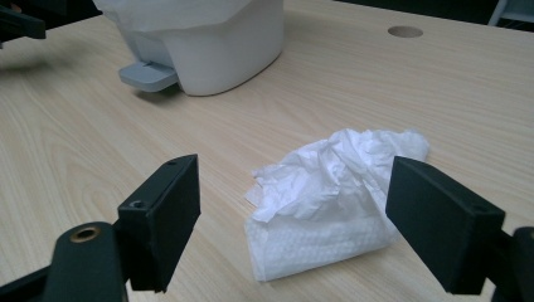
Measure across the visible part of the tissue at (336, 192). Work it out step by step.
Actual size: about 7.2 cm
Edges: (321, 140), (355, 256)
Size in the image = sqrt((355 - 321)^2 + (256 - 140)^2) = 121 px
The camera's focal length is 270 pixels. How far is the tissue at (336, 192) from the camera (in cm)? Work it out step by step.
Distance from the camera = focal length * actual size / size in the image = 270 * 7.2 / 121 = 16.1 cm
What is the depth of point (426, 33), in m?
0.397
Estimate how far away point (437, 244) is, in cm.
7.5
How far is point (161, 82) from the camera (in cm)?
28.6
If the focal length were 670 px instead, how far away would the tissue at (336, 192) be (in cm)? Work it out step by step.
Distance from the camera = focal length * actual size / size in the image = 670 * 7.2 / 121 = 39.9 cm
